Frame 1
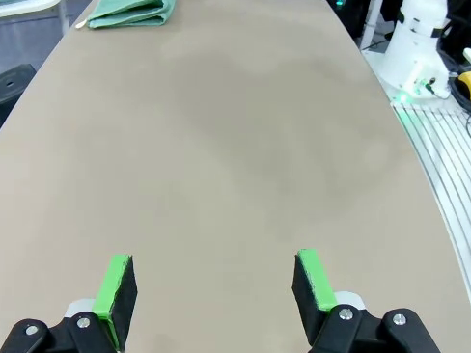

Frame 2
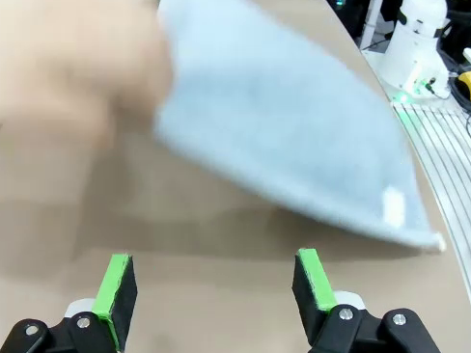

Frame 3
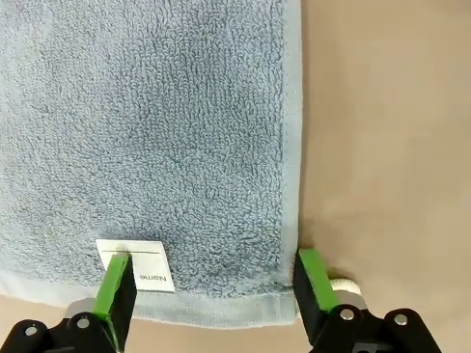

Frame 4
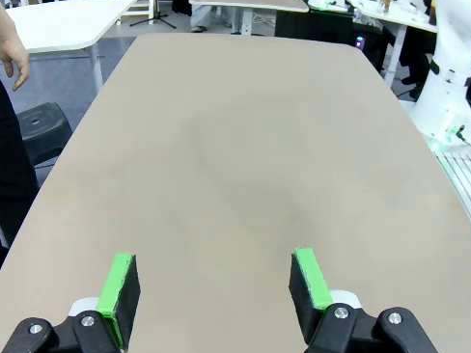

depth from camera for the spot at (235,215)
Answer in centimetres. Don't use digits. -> Forty-one centimetres.
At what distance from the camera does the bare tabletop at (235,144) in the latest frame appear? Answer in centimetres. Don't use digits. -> Fifty-two centimetres.
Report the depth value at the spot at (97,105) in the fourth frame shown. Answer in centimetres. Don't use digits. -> Fifty-eight centimetres.
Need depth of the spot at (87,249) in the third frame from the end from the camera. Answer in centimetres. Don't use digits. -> Thirty-two centimetres.
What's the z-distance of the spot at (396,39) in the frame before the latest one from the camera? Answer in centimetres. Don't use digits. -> Eleven centimetres.
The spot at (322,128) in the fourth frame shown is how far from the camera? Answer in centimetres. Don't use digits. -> Fifty-six centimetres.
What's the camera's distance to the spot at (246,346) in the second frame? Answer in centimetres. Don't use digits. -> Twenty-eight centimetres.
